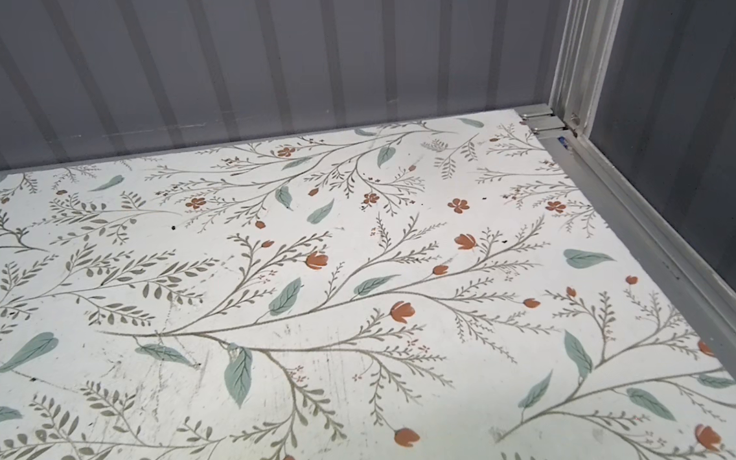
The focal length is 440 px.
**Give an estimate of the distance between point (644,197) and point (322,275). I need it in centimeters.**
30.8 cm

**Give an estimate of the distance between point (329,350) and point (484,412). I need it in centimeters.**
9.2 cm

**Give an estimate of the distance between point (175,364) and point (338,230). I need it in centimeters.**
13.4 cm

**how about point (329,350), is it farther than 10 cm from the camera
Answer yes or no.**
yes

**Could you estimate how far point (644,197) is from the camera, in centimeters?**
38.9 cm

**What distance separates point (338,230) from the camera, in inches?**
13.0 in

